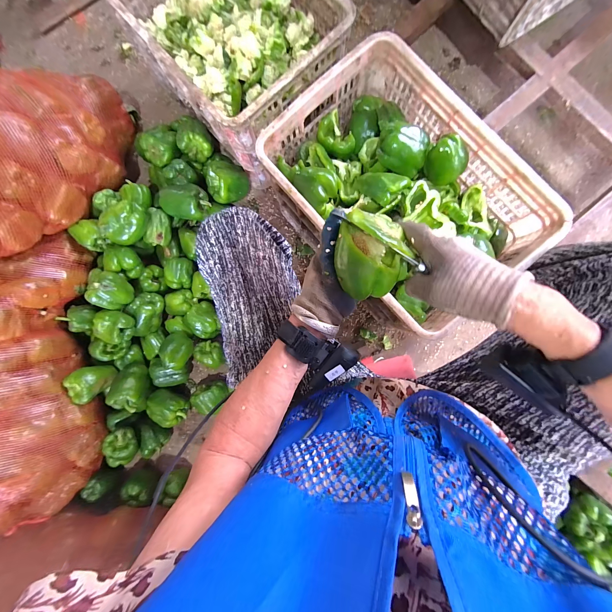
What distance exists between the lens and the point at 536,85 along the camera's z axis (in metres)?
0.633

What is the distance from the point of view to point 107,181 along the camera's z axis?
70.7 cm

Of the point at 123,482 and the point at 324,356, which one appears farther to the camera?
the point at 123,482

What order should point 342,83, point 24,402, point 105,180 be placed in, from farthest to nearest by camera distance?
point 105,180, point 24,402, point 342,83

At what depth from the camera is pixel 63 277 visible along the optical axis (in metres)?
0.659

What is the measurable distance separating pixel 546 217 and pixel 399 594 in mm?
626

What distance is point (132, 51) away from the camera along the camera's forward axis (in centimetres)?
84.4

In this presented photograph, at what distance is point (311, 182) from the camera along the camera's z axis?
530mm

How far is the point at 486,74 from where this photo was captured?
0.770 meters

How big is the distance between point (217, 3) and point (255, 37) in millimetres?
162

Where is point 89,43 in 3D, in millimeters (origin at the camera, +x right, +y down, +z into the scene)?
(-724, -879, 871)

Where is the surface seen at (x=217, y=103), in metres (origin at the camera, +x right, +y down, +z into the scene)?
(-0.212, -0.483, 0.620)

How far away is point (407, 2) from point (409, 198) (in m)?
0.770

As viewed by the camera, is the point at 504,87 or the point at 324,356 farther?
the point at 504,87

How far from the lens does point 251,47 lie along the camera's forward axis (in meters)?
0.576

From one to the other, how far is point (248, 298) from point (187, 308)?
0.438 m

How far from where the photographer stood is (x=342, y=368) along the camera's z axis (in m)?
0.323

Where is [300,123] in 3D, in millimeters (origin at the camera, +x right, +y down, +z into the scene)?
(-12, -386, 550)

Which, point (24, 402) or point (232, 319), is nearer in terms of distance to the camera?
point (232, 319)

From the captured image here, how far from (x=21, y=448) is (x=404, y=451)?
832mm

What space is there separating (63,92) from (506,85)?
1194mm

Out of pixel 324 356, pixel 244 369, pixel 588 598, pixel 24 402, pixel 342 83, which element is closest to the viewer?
pixel 588 598

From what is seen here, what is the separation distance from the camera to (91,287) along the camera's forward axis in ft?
2.011
